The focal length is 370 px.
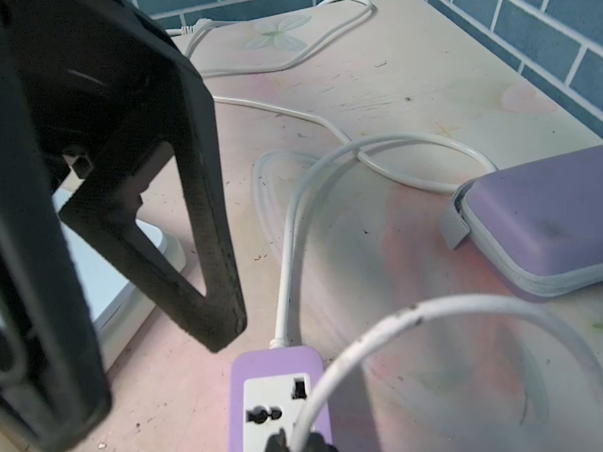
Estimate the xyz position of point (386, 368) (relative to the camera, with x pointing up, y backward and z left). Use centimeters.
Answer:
(-7.9, -21.5, -5.0)

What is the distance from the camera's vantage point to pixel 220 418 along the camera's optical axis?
0.20m

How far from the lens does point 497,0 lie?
0.41 meters

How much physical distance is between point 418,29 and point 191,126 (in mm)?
474

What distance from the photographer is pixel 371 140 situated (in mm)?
346

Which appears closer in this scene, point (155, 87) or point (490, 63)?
point (155, 87)

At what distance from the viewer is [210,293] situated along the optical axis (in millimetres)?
106

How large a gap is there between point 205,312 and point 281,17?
54.1 centimetres

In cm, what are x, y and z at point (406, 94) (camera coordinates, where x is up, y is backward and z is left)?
(12.9, -39.9, -11.0)

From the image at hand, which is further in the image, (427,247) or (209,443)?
(427,247)

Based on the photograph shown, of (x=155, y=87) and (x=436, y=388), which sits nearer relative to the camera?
(x=155, y=87)

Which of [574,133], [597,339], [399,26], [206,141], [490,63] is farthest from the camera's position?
[399,26]

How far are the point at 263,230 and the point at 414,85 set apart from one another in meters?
0.24

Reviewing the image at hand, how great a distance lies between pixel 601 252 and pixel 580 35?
0.22 meters

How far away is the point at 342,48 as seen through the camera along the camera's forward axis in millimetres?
476

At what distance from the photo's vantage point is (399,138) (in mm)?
350

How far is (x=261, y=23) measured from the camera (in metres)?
0.55

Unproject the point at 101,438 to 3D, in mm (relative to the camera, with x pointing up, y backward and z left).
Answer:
(-112, -197, 113)

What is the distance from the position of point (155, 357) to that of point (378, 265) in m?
0.16

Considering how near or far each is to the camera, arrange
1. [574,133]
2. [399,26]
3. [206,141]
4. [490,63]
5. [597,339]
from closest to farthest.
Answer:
1. [206,141]
2. [597,339]
3. [574,133]
4. [490,63]
5. [399,26]

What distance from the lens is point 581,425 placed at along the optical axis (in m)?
0.19

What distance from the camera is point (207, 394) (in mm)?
210

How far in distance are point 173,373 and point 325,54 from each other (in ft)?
1.29
